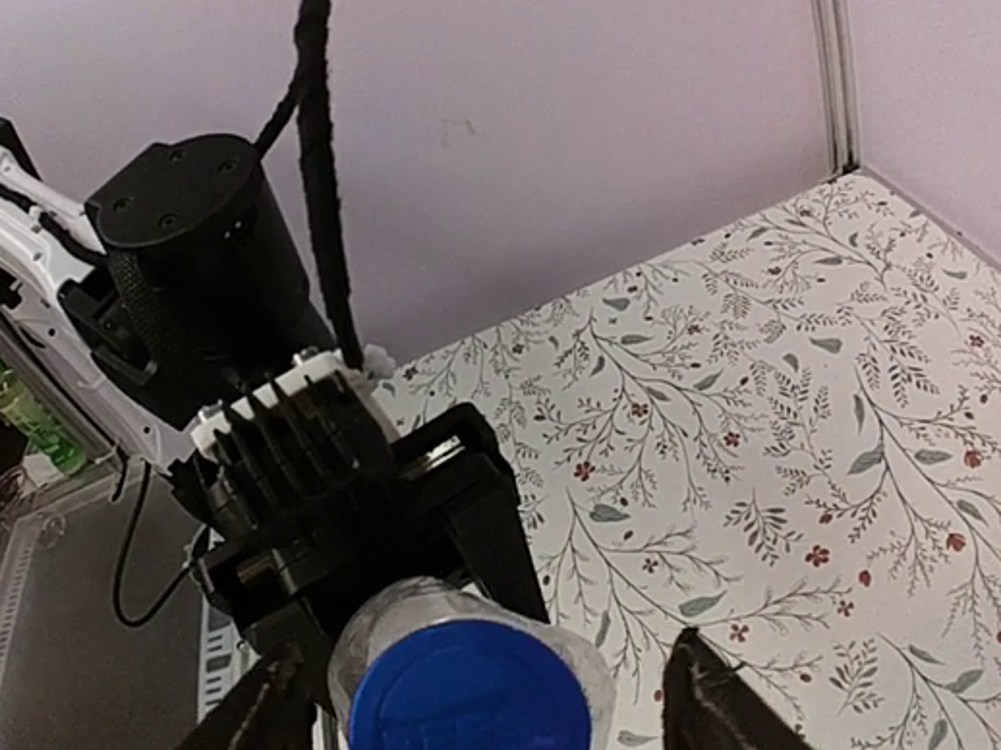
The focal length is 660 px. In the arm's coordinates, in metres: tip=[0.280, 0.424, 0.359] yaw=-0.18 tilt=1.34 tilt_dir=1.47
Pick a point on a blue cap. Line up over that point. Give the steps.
Blue cap: at (470, 710)
Going straight down, the gripper lands: below the image
Error right in the image ~ 0.006 m
Error up in the image ~ -0.015 m, ignoring height (the point only appears above the landing spot because of the viewpoint)
Image right, in the arm's axes = (cos(yaw), sin(yaw)) = (cos(-0.18), sin(-0.18)) = (0.984, -0.179)
Image up, in the arm's axes = (-sin(yaw), cos(yaw)) = (0.179, 0.984)
Move = error right * image right + error up * image up = 0.006 * (0.984, -0.179) + (-0.015) * (0.179, 0.984) = (0.003, -0.016) m
Target = tip + move = (0.280, 0.424) + (0.003, -0.016) = (0.283, 0.408) m
Distance to move = sqrt(0.003**2 + (-0.016)**2) = 0.016 m
Lined up already (within 0.02 m)? 0.016 < 0.02, so yes
